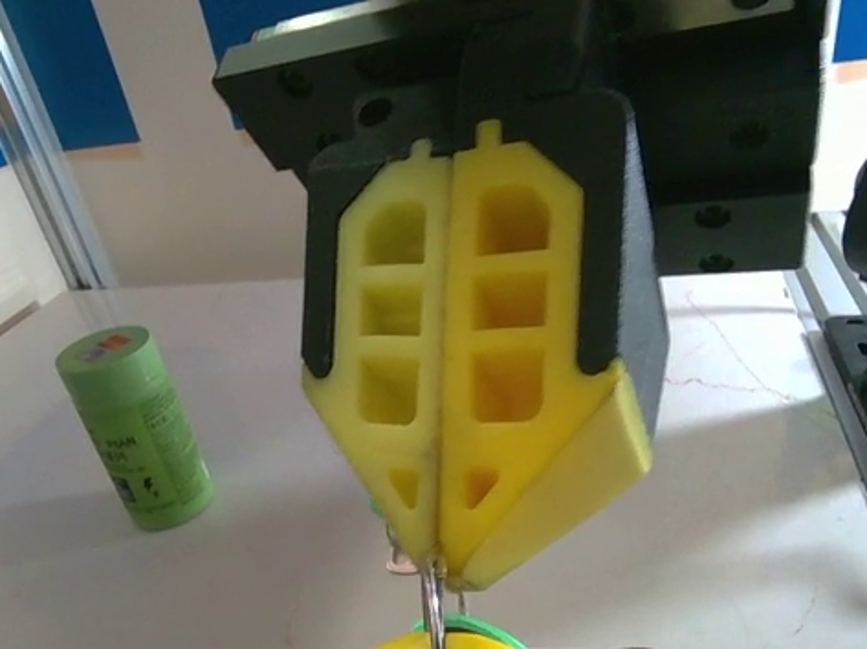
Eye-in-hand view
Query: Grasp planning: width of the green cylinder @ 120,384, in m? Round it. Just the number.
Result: 0.05
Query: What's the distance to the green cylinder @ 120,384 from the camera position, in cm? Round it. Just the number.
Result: 36
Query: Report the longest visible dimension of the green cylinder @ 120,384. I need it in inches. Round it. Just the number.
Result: 4
